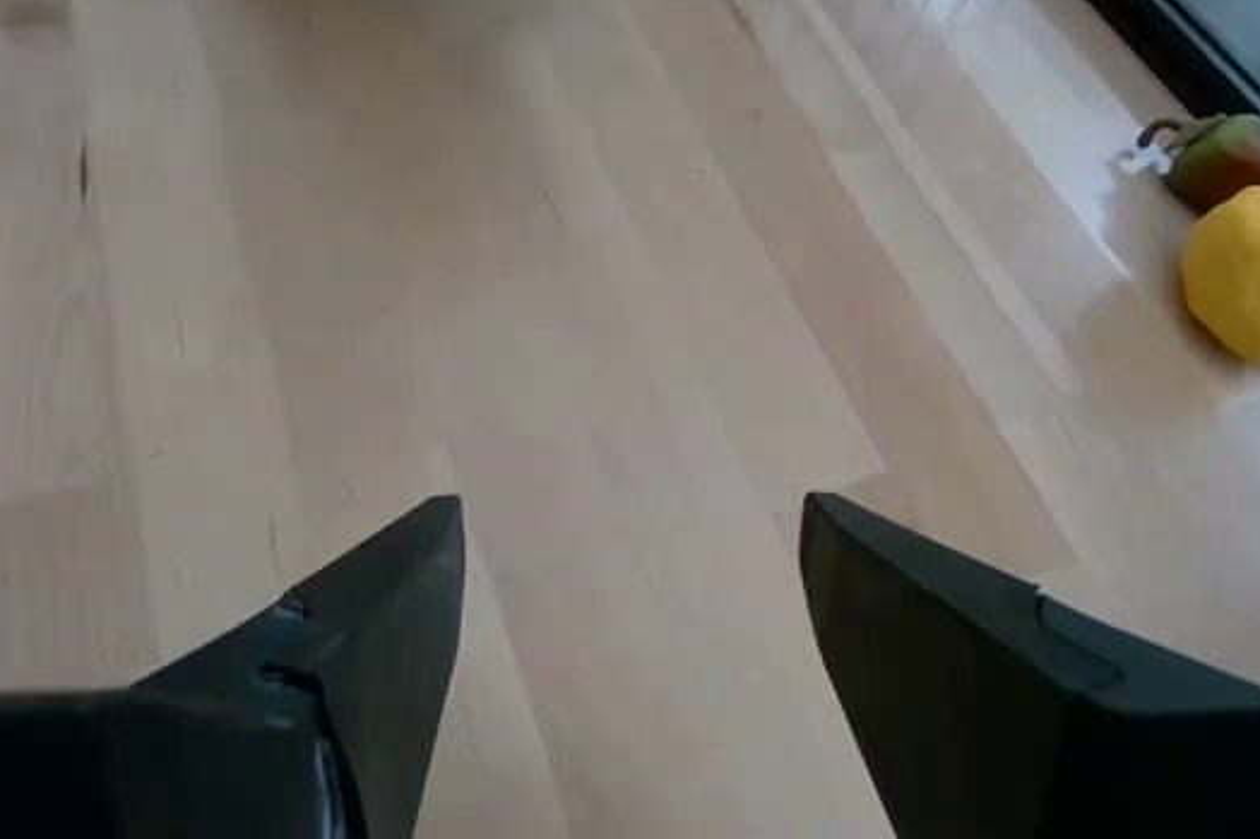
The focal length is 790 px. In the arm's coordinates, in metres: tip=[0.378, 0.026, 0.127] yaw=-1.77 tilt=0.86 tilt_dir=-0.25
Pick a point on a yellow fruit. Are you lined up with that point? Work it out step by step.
Yellow fruit: at (1256, 241)
Going straight down, the gripper lands at: (558, 687)
Gap right in the image ~ 0.250 m
Gap up in the image ~ 0.152 m
Image right, in the arm's axes = (cos(yaw), sin(yaw)) = (cos(-1.77), sin(-1.77)) = (-0.198, -0.980)
Image up, in the arm's axes = (-sin(yaw), cos(yaw)) = (0.980, -0.198)
Move = gap right * image right + gap up * image up = 0.250 * (-0.198, -0.980) + 0.152 * (0.980, -0.198) = (0.099, -0.275) m
Goal = tip + move = (0.378, 0.026) + (0.099, -0.275) = (0.477, -0.249) m
Distance to move = sqrt(0.099**2 + (-0.275)**2) = 0.292 m
Lined up (within 0.02 m)? 0.292 >= 0.02, so no
